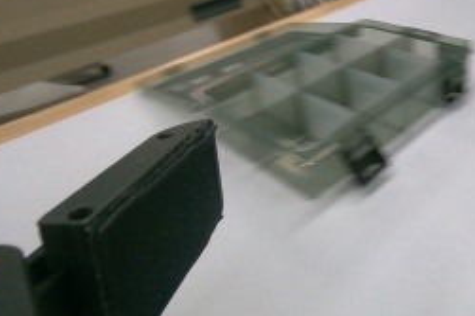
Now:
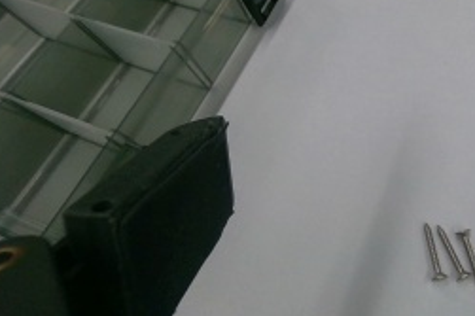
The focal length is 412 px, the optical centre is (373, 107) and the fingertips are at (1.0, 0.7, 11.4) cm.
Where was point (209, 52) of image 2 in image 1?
[404, 113]
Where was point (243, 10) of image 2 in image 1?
[439, 90]
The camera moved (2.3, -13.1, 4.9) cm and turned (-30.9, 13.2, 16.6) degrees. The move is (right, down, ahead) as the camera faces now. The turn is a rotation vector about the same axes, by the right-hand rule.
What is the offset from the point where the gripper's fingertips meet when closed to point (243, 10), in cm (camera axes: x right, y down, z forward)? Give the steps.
In image 1: (439, 90)
Lens distortion: small
With the camera's turn undone = (439, 90) rotated by (30.9, -13.2, -16.6) degrees = (300, -168)
Parallax in y = -168 - 10 = -178 px
Pixels from centre = -168 - 107 = -275 px
Depth = (focal length * move down - pixels from centre * move ahead) / parallax = (412 * (-13.1) - (-275) * 4.9) / (-178) = (-5397.2 - (-1347.5)) / (-178) = -4049.7 / (-178) = 22.8 cm
Right of the camera = (x - centre x) * depth / focal length = (243 - 373) * 22.8 / 412 = -7.2 cm
Down from the camera = (y - centre y) * depth / focal length = (10 - 107) * 22.8 / 412 = -5.4 cm
Offset = (right, down, depth) - fingertips = (-7.2, -5.4, 22.8) - (1.0, 0.7, 11.4) = (-8.2, -6.1, 11.4) cm
Between the fingers? no
